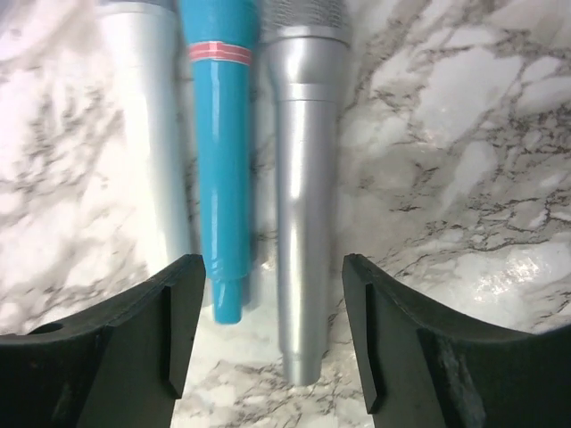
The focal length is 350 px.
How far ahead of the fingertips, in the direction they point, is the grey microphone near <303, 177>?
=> 6.2 cm in the pointing direction.
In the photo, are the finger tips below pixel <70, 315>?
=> No.
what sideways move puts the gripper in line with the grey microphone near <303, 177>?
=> About 1.5 cm right, I think.
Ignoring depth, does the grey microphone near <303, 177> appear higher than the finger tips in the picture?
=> Yes.
